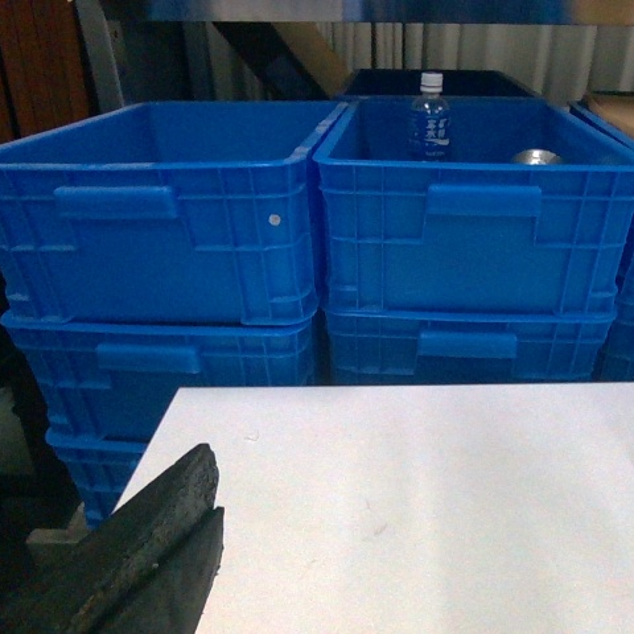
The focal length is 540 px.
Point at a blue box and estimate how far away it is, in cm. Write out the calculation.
Position in the image: (108, 377)
Opposite edges: (35, 376), (315, 382)
Size in the image = √((315 - 35)² + (382 - 376)²) = 280 px
Actual size ≈ 29.7 cm
Depth = focal length × actual size / size in the image = 540 × 29.7 / 280 = 57.3 cm
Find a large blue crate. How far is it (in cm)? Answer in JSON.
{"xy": [478, 231], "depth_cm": 51.5}
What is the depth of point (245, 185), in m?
0.46
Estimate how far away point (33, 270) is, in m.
0.51
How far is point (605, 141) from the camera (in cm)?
58.1
